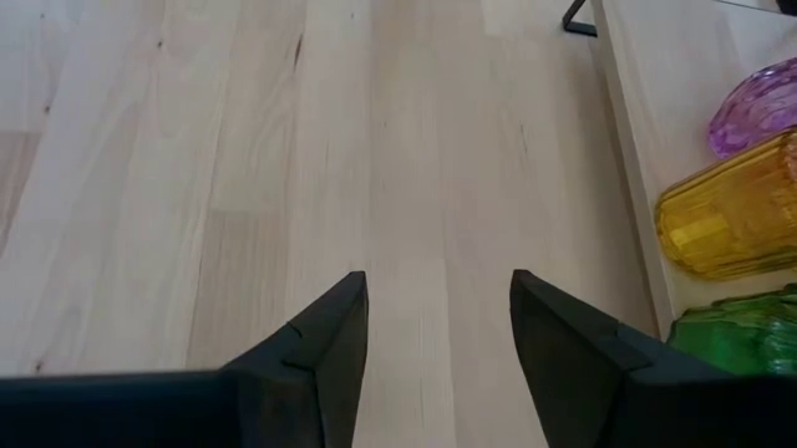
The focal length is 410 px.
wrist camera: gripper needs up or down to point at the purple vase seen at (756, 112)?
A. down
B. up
B. up
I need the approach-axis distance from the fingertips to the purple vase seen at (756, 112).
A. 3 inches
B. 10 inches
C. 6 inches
C. 6 inches
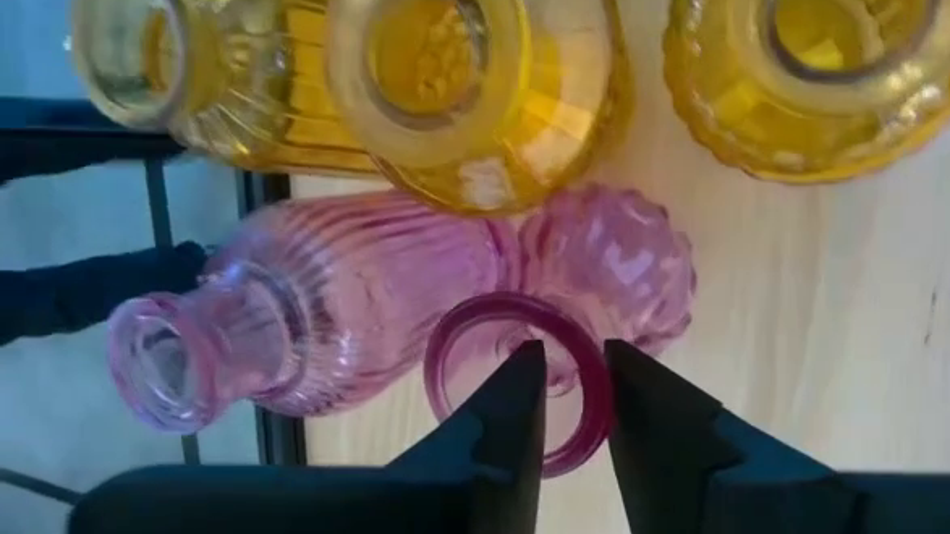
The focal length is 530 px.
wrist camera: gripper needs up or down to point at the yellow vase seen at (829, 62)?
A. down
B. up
B. up
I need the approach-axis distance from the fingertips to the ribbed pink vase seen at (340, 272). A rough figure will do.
1 inch
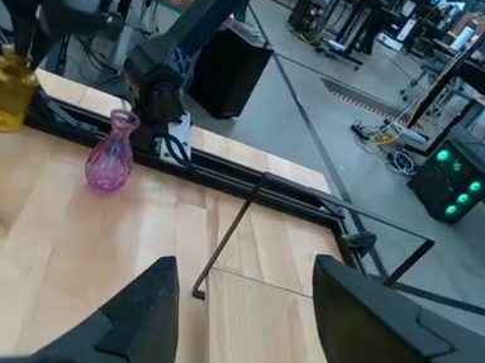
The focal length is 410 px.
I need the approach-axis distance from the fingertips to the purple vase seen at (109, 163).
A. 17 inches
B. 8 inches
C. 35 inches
A. 17 inches
